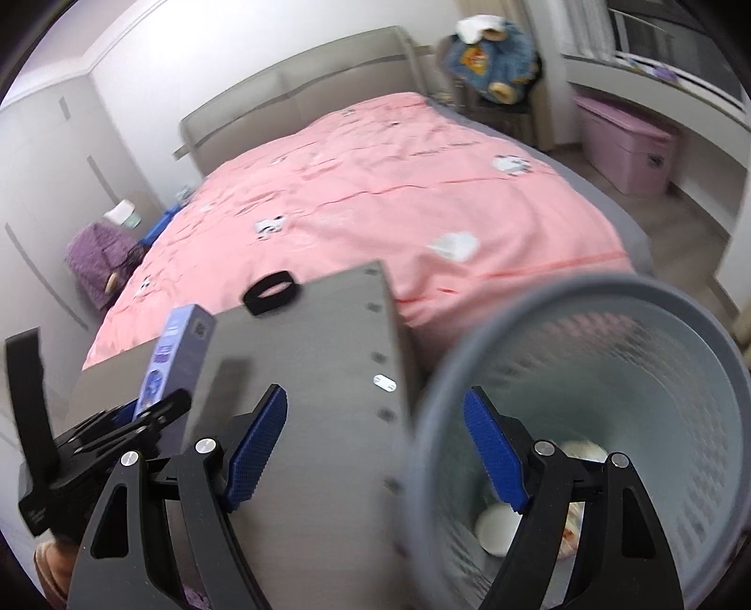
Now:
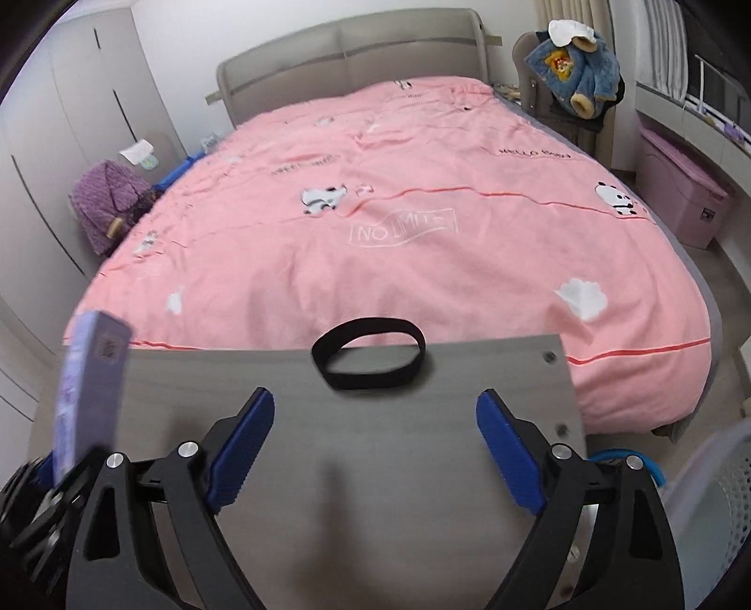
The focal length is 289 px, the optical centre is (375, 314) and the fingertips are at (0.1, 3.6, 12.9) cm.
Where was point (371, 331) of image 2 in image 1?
[272, 284]
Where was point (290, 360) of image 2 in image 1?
[235, 309]
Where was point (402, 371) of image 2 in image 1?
[282, 294]
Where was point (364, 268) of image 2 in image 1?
[294, 263]
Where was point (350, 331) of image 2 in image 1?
[261, 287]
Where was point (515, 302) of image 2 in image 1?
[392, 260]
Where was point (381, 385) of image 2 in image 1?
[275, 306]
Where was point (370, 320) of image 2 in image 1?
[269, 275]
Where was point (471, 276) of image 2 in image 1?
[361, 250]
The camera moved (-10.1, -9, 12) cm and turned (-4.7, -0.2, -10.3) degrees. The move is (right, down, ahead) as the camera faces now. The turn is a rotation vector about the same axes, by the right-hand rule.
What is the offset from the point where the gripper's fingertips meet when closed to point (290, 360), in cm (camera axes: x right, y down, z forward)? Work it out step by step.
Match in image 1: (235, 309)
Lens distortion: small
Corrected for the turn = (235, 309) rotated by (4.7, 0.2, 10.3) degrees = (240, 260)
Parallax in y = 260 - 360 = -100 px
Pixels from centre = 260 - 314 = -54 px
Depth = (focal length × move down - pixels from centre × move ahead) / parallax = (289 × (-9) - (-54) × 12) / (-100) = (-2601 - (-648)) / (-100) = -1953 / (-100) = 19.5 cm
Right of the camera ≈ -6.0 cm
Down from the camera ≈ 3.2 cm
Offset = (right, down, depth) - fingertips = (-6.0, 3.2, 19.5) - (0.1, 3.6, 12.9) = (-6.1, -0.4, 6.6) cm
Would the fingertips close on that exact spot? no
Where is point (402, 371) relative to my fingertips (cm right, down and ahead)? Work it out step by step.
Match in image 1: (282, 294)
Lens distortion: small
Corrected for the turn = (282, 294) rotated by (4.7, 0.2, 10.3) degrees = (289, 254)
Parallax in y = 254 - 371 = -117 px
Pixels from centre = 254 - 314 = -60 px
Depth = (focal length × move down - pixels from centre × move ahead) / parallax = (289 × (-9) - (-60) × 12) / (-117) = (-2601 - (-720)) / (-117) = -1881 / (-117) = 16.1 cm
Right of the camera = (x - centre x) × depth / focal length = (402 - 375) × 16.1 / 289 = 1.5 cm
Down from the camera = (y - centre y) × depth / focal length = (371 - 314) × 16.1 / 289 = 3.2 cm
Offset = (right, down, depth) - fingertips = (1.5, 3.2, 16.1) - (0.1, 3.6, 12.9) = (1.4, -0.4, 3.2) cm
Would the fingertips close on that exact spot? no
